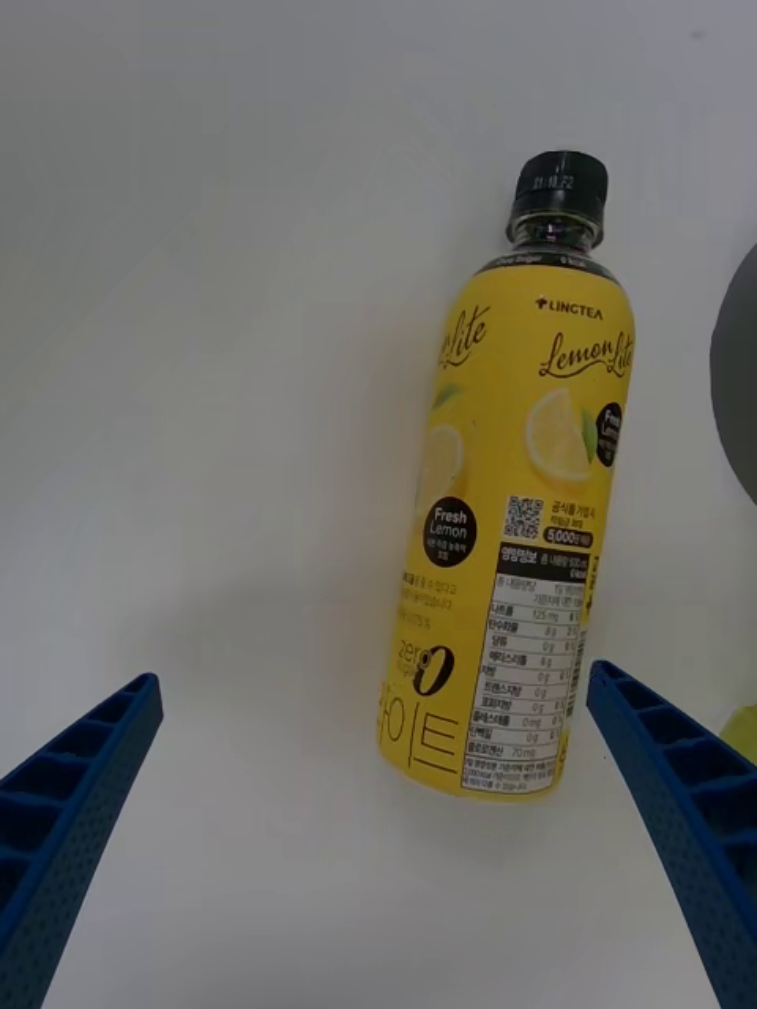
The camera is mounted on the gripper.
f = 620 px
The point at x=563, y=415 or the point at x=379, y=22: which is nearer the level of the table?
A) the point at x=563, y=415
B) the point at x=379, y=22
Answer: B)
